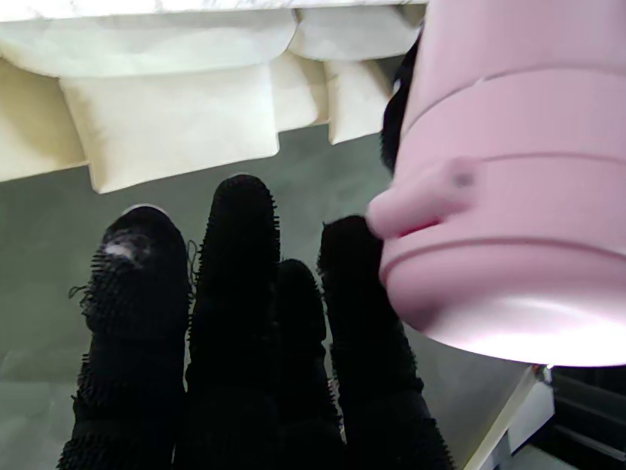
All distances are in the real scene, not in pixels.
**Question:** How far would I have to move to get from the point at x=588, y=392 to the point at x=573, y=423 in a straight line?
**Answer:** 22.8 centimeters.

**Question:** Check whether the point at x=323, y=116 lies at a greater depth than the point at x=421, y=278.
**Answer:** Yes.

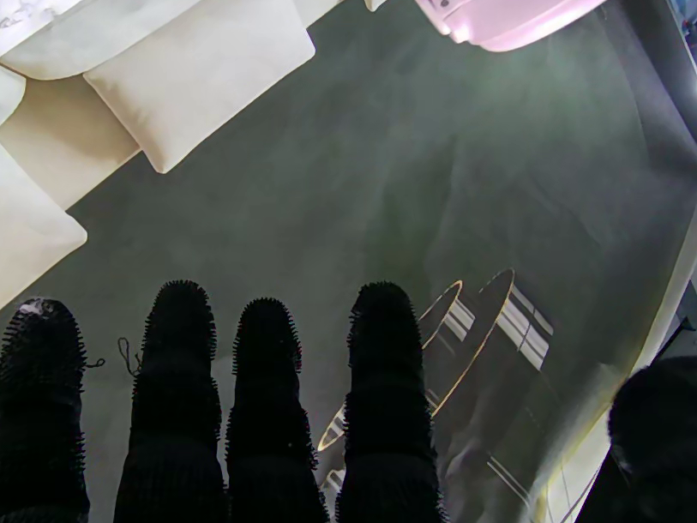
**Question:** How far would I have to move to get from the point at x=638, y=81 to the point at x=64, y=83 in a straight line?
**Answer:** 116.2 centimeters.

**Question:** Check whether the point at x=206, y=136 lies at a greater depth than the point at x=64, y=83.
**Answer:** Yes.

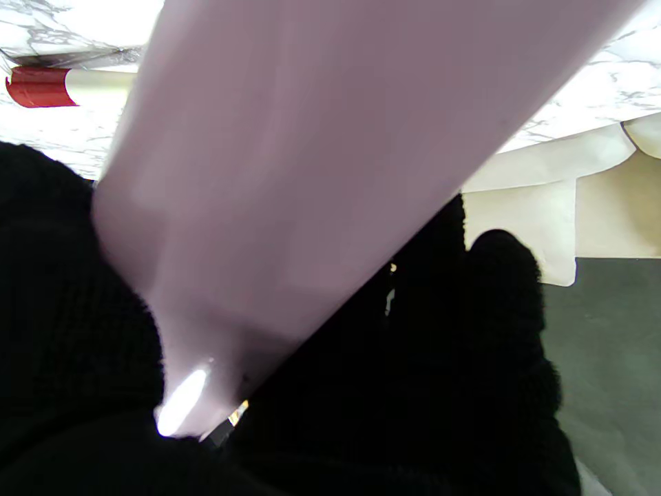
**Question:** How far would I have to move to get from the point at x=323, y=145 to the point at x=602, y=115 in a straight line?
**Answer:** 40.1 centimeters.

**Question:** Check whether the point at x=113, y=96 lies at a greater depth than the point at x=323, y=145.
**Answer:** Yes.

